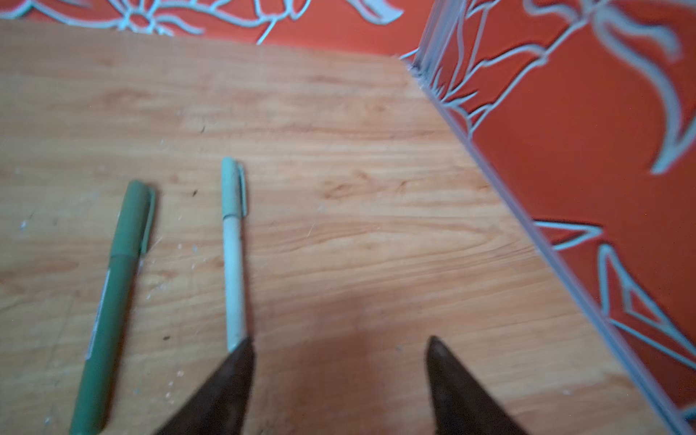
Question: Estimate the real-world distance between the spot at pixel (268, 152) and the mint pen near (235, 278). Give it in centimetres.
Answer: The distance is about 12.5 centimetres.

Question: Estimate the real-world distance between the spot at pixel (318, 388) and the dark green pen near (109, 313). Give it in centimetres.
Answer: The distance is about 11.7 centimetres.

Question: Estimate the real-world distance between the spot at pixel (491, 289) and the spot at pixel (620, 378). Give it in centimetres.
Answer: The distance is about 9.3 centimetres.

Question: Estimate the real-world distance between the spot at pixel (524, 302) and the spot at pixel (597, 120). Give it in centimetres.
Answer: The distance is about 18.1 centimetres.

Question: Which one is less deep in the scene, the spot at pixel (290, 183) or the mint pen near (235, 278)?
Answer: The mint pen near (235, 278) sits closer.

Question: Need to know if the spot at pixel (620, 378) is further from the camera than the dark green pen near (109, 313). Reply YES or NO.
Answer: YES

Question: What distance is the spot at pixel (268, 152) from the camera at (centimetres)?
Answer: Looks like 23.6 centimetres.

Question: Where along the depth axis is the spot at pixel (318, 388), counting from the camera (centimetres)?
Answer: That's 13.3 centimetres.

